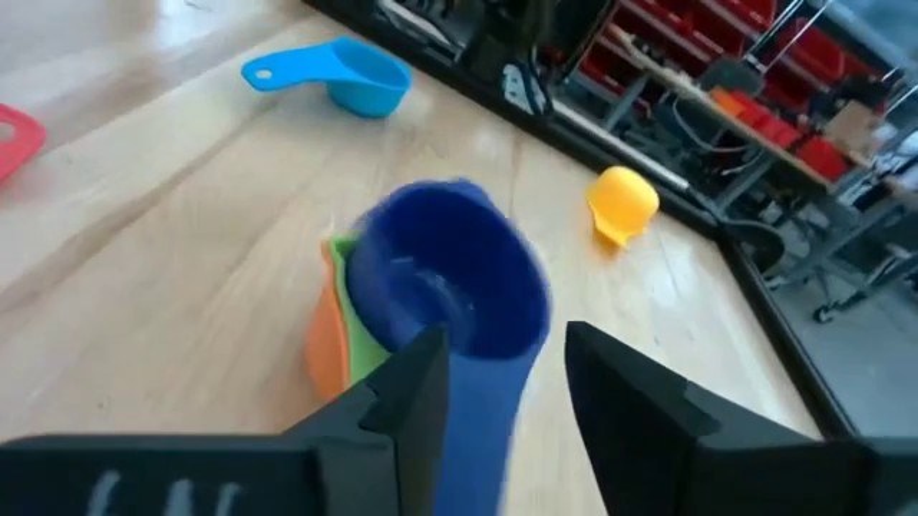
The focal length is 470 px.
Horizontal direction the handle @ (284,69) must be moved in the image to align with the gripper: right.
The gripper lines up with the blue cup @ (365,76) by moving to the left.
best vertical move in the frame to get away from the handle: down
